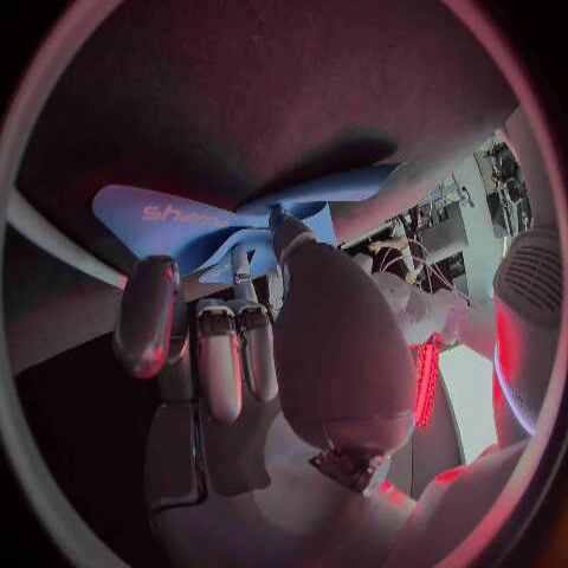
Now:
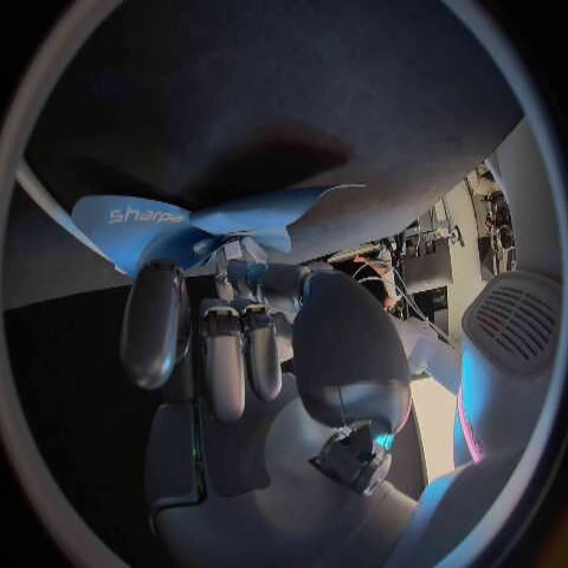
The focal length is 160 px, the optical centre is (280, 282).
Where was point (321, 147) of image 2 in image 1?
[378, 139]
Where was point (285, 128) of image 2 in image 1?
[356, 121]
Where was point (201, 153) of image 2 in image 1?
[268, 150]
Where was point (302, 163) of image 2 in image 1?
[358, 157]
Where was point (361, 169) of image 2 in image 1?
[402, 156]
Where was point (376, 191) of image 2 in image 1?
[408, 172]
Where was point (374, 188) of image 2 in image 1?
[407, 171]
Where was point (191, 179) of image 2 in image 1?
[248, 184]
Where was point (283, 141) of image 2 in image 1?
[350, 135]
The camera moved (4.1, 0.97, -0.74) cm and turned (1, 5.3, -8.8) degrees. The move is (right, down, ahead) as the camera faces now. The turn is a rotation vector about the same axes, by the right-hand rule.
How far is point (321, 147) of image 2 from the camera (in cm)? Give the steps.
Same point in image 1: (378, 139)
Lens distortion: too large to triangulate
Depth by eye ~ 9.4 cm
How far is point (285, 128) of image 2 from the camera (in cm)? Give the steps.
Same point in image 1: (356, 121)
Lens distortion: too large to triangulate
Depth by eye ~ 7.5 cm
